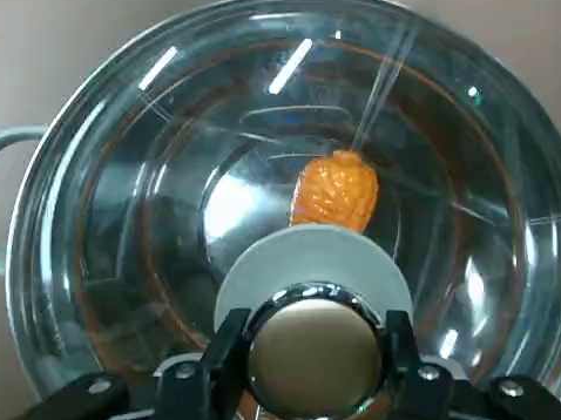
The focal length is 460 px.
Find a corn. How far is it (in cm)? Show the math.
Position in the image: (335, 191)
Endpoints: (296, 186), (379, 193)
Apparent size = √((379 - 296)² + (193 - 186)²) = 83 px
Real size ≈ 4.5 cm
Depth = focal length × real size / apparent size = 460 × 4.5 / 83 = 24.9 cm
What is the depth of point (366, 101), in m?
0.231
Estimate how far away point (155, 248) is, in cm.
23.2
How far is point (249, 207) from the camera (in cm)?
27.3
